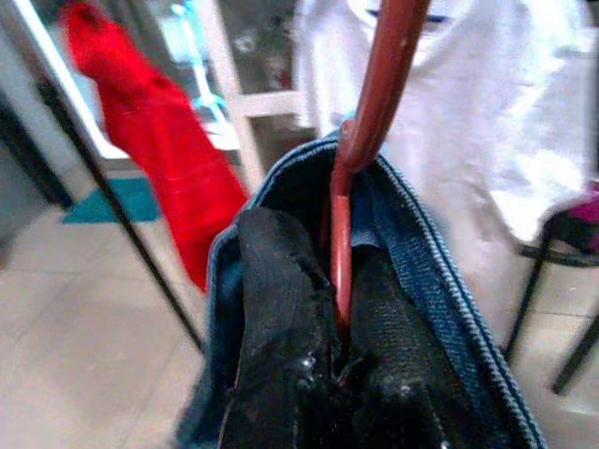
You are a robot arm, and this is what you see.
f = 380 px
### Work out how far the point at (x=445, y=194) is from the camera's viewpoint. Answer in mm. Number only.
523

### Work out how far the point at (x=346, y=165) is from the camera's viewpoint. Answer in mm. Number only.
77

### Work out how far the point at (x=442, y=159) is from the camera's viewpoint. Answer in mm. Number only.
495

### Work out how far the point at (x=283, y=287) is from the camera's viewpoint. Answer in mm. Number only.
66

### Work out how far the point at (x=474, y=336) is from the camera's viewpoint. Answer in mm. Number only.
74

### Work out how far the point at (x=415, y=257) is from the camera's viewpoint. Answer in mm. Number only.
87

